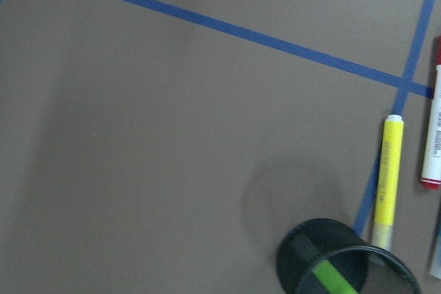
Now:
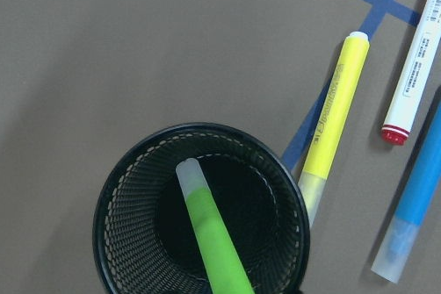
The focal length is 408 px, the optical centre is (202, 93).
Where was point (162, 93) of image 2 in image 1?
[262, 186]
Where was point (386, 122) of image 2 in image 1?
[423, 175]
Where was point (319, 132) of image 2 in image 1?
[382, 194]
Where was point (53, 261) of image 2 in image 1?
out of view
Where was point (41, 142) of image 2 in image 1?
[183, 243]
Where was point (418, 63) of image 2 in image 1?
[440, 131]
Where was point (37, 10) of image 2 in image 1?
[145, 141]
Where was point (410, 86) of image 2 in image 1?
[437, 149]
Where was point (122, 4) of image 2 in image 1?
[212, 123]
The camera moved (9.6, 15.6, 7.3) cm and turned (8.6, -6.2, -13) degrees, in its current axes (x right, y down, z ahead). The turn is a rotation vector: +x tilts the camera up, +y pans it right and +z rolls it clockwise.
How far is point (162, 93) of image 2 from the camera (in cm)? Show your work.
Same point in image 1: (262, 186)
Lens distortion: small
Without the rotation = (262, 186) rotated by (-8.6, 6.2, 13) degrees = (280, 273)
Shift in y = 273 - 93 = 180 px
Pixels from centre = 273 - 93 = 180 px
Depth = (focal length * move down - pixels from centre * move ahead) / shift = (408 * 15.6 - 180 * 7.3) / 180 = (6364.8 - 1314) / 180 = 5050.8 / 180 = 28.1 cm
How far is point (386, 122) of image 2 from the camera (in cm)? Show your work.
Same point in image 1: (423, 175)
Lens distortion: small
Without the rotation = (423, 175) rotated by (-8.6, 6.2, 13) degrees = (463, 309)
Shift in y = 309 - 122 = 187 px
Pixels from centre = 309 - 93 = 216 px
Depth = (focal length * move down - pixels from centre * move ahead) / shift = (408 * 15.6 - 216 * 7.3) / 187 = (6364.8 - 1576.8) / 187 = 4788 / 187 = 25.6 cm
